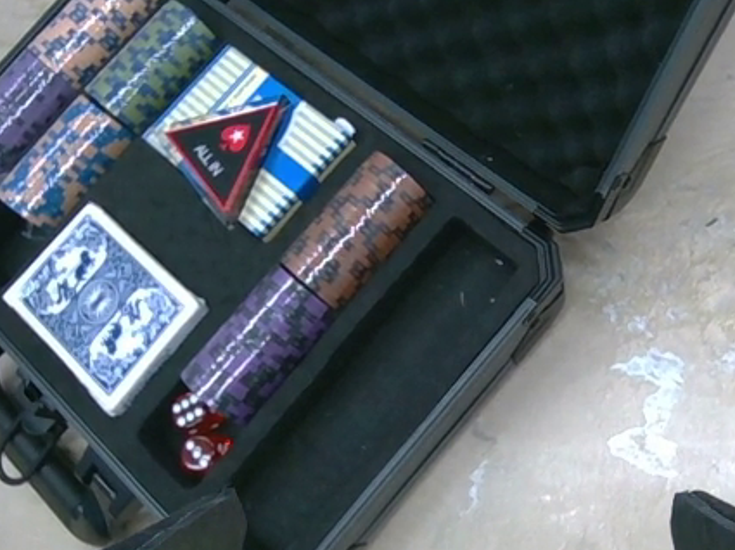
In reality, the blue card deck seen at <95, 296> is 6 centimeters wide.
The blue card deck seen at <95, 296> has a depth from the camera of 36 centimeters.
